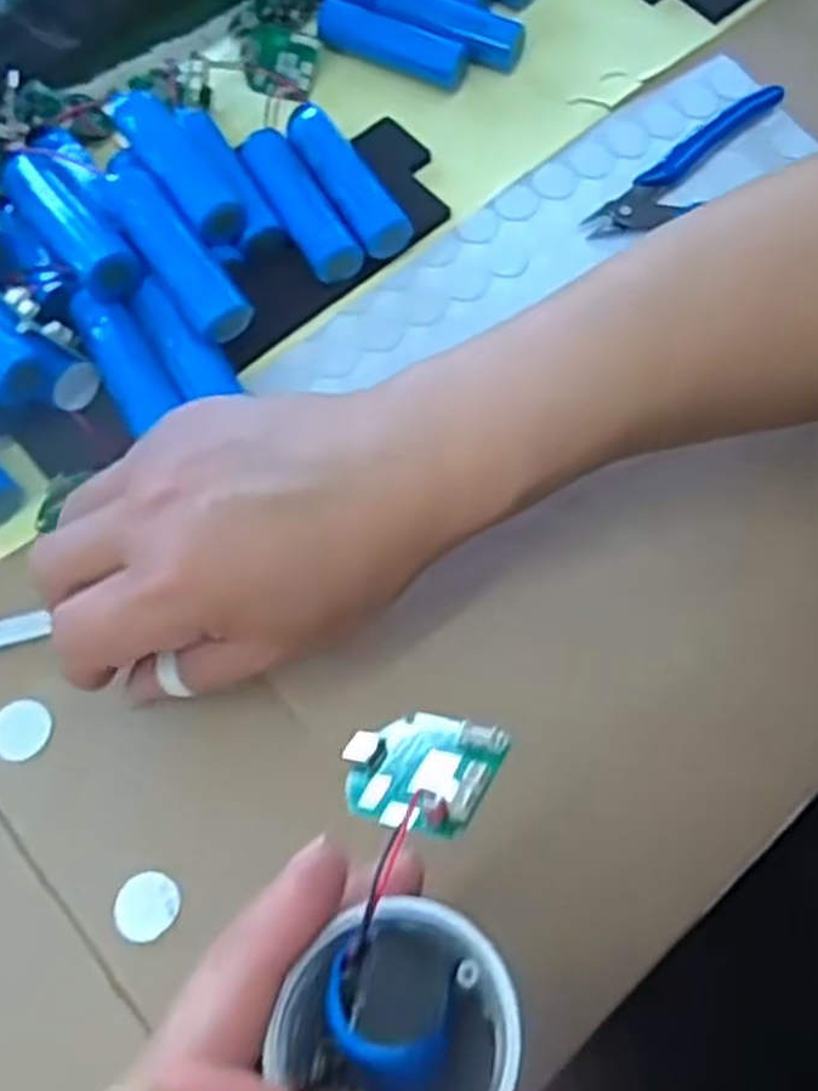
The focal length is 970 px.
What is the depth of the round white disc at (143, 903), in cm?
30.9
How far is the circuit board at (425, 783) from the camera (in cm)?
22.4
